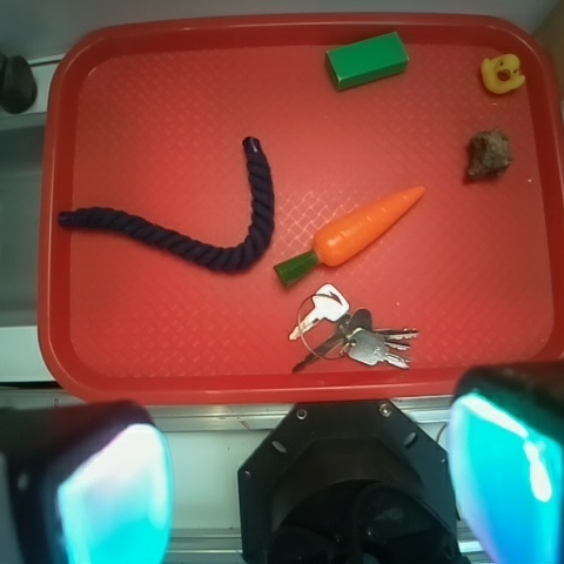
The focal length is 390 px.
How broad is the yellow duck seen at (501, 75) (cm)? 3.0 cm
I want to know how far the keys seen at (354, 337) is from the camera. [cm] 28.7 cm
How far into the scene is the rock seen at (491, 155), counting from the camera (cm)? 28.6 cm
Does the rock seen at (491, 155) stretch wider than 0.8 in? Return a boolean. true
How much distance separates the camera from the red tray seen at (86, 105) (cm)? 31.2 cm
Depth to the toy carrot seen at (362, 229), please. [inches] 11.1 in
